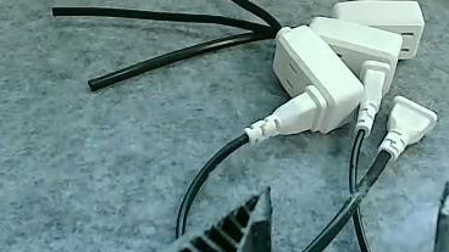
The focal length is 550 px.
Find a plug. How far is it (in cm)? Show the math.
Position in the image: (413, 121)
Endpoints: (388, 124), (424, 135)
Apparent size = √((424 − 388)² + (135 − 124)²) = 38 px
Physical size ≈ 1.8 cm
Depth = focal length × physical size / apparent size = 550 × 1.8 / 38 = 26.1 cm
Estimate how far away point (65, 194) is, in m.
0.217
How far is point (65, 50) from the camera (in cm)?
27.4
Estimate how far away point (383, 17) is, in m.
0.289
